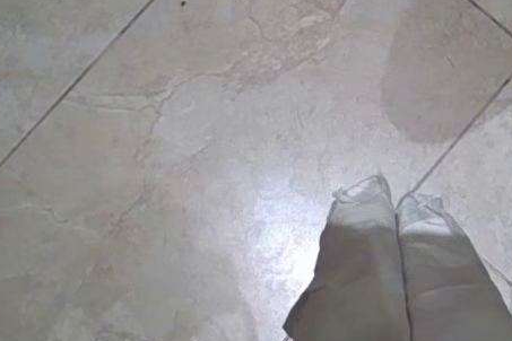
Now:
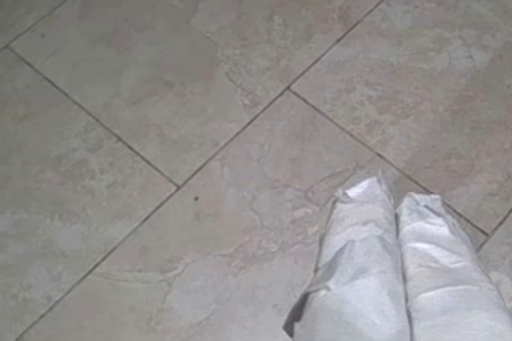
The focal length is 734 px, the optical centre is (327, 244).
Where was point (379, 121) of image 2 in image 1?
out of view
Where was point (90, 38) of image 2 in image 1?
out of view
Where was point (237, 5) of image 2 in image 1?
out of view
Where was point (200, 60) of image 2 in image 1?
out of view
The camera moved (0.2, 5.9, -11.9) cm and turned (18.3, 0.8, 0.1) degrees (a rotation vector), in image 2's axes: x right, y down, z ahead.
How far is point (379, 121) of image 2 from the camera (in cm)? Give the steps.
Same point in image 1: out of view, so can't triangulate
Depth by eye ~ 97.6 cm
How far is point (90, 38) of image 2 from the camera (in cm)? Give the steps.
Same point in image 1: out of view, so can't triangulate
Depth by eye ~ 101.3 cm
